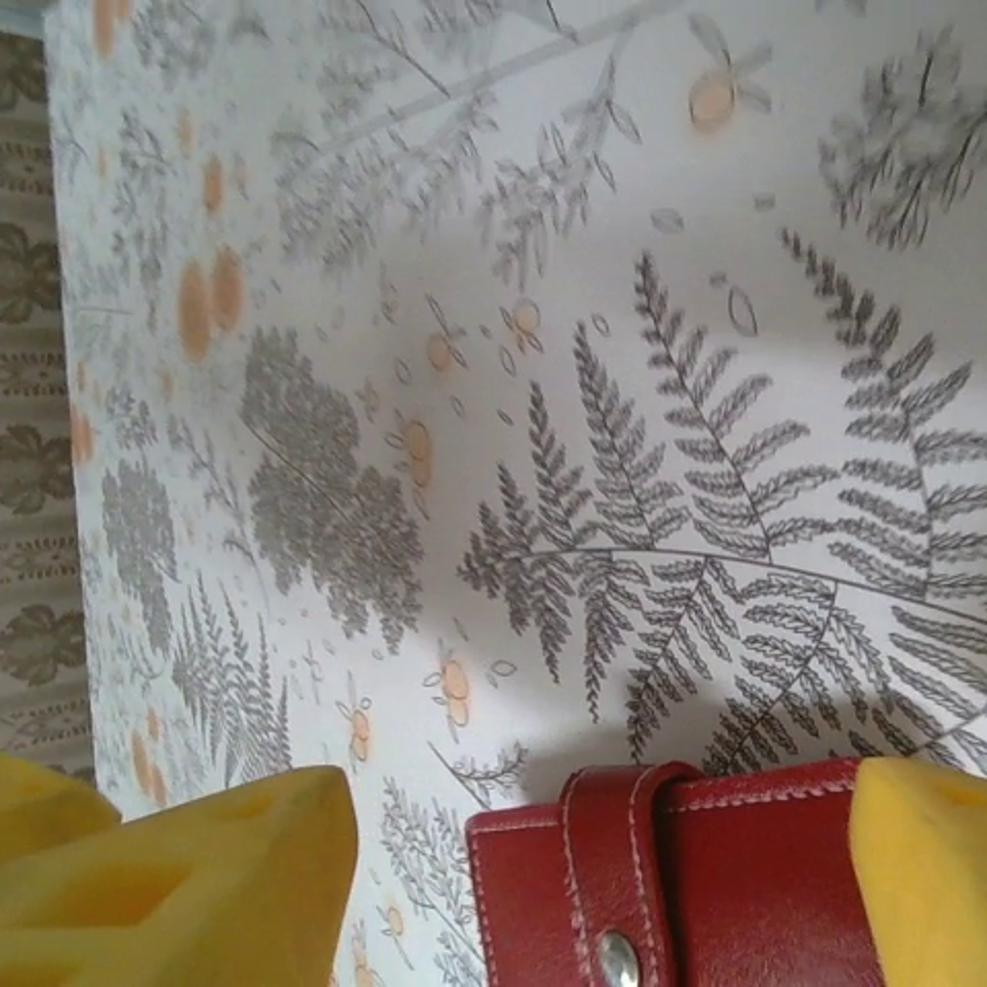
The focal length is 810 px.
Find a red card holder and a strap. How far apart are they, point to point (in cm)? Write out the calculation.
Red card holder: pixel (663, 874), depth ≈ 13.1 cm
Strap: pixel (609, 831), depth ≈ 13.1 cm
Offset across the image ≈ 1.1 cm
Depth offset = 13.1 - 13.1 = 0.0 cm
Distance = sqrt(offset across the image^2 + depth offset^2) = sqrt(1.1^2 + 0.0^2) = 1.1 cm
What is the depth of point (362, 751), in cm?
24.3
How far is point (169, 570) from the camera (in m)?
0.387
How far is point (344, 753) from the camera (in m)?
0.254
